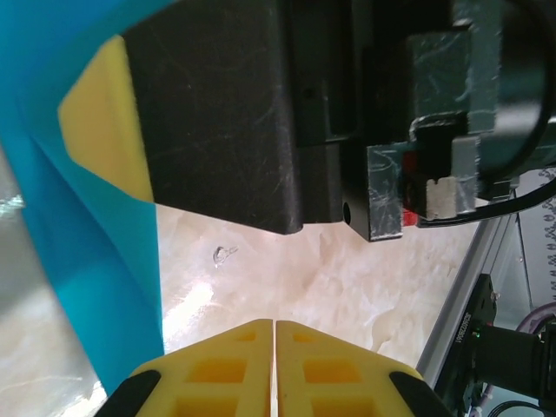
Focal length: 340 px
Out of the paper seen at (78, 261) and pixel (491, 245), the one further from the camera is pixel (491, 245).
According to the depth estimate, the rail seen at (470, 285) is 40.2 cm from the camera.
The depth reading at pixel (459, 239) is 38.1 cm.
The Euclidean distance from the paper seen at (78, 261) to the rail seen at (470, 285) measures 42.1 cm.
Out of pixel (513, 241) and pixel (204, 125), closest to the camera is pixel (204, 125).
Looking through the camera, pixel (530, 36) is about 7.5 cm away.
